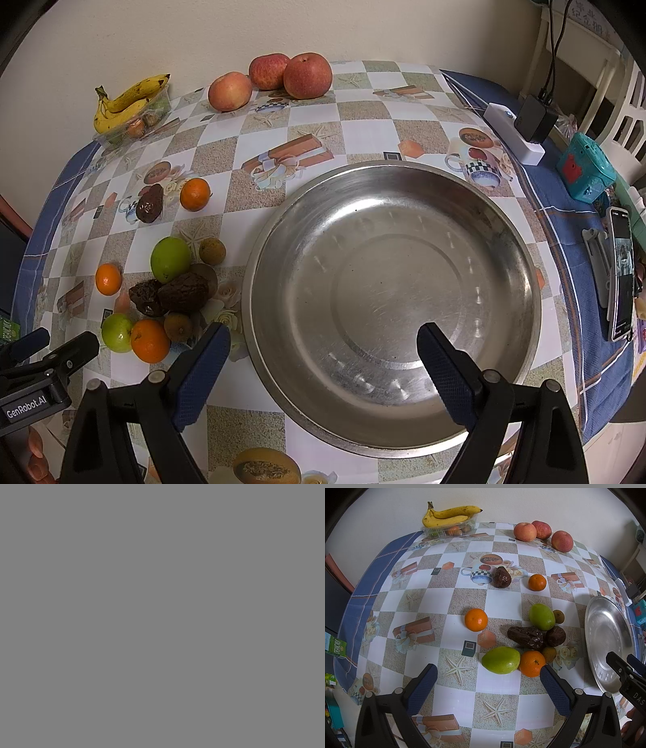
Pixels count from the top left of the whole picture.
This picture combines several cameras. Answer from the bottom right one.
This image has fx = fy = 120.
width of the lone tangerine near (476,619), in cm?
3.6 centimetres, roughly.
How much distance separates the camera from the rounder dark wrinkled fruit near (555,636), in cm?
It's about 16.1 centimetres away.
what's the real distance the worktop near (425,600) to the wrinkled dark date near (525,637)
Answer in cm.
I'd say 20.4 centimetres.
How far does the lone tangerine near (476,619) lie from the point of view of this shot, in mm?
I'd estimate 178 millimetres.
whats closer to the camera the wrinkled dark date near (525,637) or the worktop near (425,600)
The wrinkled dark date is the nearer one.
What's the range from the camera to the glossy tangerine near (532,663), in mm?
Somewhere near 152 millimetres.
